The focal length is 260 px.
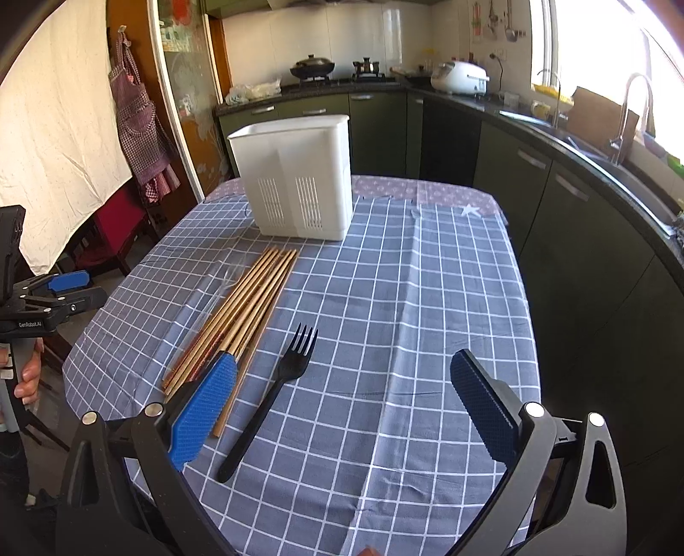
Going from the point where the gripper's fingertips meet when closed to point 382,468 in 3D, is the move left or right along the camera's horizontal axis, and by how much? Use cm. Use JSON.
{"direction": "right", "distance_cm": 3.1}

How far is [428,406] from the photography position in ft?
0.637

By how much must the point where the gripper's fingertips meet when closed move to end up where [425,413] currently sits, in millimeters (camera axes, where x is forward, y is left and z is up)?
(61, -70, -72)

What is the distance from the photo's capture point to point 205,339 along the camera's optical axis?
0.252m

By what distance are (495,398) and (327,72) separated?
79.34 inches

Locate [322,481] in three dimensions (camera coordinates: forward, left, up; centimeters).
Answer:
(15.9, 1.4, -15.2)

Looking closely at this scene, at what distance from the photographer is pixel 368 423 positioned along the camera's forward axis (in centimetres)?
19.0

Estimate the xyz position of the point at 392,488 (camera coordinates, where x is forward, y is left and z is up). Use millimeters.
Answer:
(150, -40, -154)

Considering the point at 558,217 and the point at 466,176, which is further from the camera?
the point at 466,176

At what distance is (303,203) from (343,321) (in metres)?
0.154

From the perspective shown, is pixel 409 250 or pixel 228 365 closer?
pixel 228 365

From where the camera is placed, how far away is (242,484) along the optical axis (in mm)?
155

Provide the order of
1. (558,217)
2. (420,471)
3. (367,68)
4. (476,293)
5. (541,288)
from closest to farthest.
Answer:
(420,471) → (476,293) → (558,217) → (541,288) → (367,68)

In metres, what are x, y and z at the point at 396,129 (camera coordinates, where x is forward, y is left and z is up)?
(1.597, -0.394, 1.068)

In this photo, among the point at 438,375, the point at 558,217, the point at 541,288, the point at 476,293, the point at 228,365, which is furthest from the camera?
the point at 541,288

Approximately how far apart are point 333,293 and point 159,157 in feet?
4.227

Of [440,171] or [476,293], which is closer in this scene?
[476,293]

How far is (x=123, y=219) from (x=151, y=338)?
125.8 centimetres

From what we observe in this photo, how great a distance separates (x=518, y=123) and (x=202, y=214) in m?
0.990

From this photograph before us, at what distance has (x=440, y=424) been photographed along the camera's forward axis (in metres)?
0.181

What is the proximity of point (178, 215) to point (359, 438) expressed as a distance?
1.567 meters

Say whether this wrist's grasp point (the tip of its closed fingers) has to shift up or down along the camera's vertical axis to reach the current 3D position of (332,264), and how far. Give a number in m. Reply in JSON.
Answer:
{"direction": "up", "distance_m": 0.058}

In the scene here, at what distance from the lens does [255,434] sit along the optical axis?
0.188m

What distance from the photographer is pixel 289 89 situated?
1.506 meters

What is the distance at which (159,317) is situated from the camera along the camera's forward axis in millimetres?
284

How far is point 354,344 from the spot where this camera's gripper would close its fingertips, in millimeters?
117

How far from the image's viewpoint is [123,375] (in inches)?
8.81
